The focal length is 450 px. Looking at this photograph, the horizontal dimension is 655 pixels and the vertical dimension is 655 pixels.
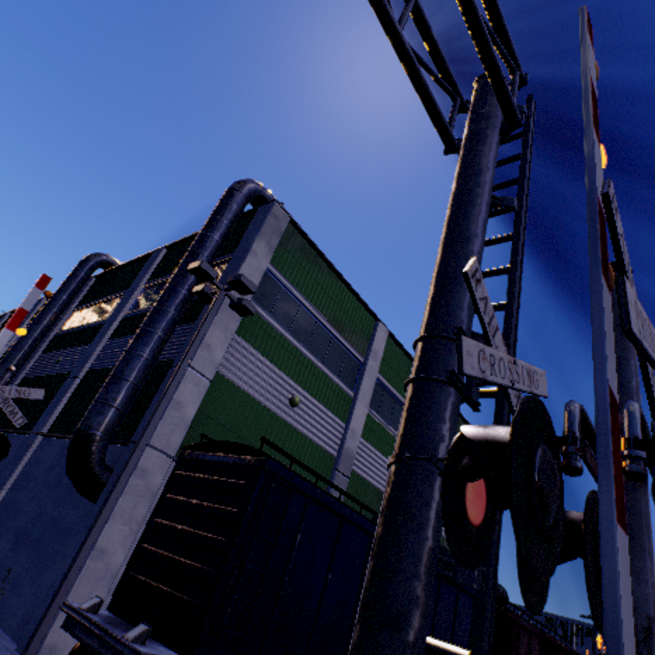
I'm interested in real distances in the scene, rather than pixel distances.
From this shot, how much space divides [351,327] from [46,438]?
1293 cm

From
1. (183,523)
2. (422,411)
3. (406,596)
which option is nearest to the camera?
(406,596)

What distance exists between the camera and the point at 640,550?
2113 millimetres

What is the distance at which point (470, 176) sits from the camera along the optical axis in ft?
15.8

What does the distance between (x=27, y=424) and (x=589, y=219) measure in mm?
22471

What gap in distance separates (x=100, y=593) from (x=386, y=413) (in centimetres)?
1414

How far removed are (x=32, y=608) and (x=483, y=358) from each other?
13.5 meters

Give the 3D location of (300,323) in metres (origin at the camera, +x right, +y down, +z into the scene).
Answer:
(-1.09, -0.18, 18.07)

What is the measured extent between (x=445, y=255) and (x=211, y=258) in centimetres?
1272

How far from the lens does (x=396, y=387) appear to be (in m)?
22.9

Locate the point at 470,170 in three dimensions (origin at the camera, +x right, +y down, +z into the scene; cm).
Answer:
(156, -171, 486)

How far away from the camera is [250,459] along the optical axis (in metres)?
9.29

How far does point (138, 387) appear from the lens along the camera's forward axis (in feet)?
43.3

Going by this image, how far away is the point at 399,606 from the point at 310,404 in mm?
15148

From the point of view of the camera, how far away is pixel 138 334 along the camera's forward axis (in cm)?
1372

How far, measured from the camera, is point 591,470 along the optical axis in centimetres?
245

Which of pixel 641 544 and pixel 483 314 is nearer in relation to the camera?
pixel 641 544

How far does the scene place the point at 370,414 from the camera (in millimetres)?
20904

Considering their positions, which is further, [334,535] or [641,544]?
[334,535]

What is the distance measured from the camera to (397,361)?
23.3 metres

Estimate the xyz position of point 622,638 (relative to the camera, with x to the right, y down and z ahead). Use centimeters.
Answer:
(106, 112, 167)

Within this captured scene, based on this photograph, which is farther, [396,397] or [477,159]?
[396,397]

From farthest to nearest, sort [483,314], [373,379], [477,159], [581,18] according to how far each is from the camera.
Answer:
1. [373,379]
2. [477,159]
3. [581,18]
4. [483,314]
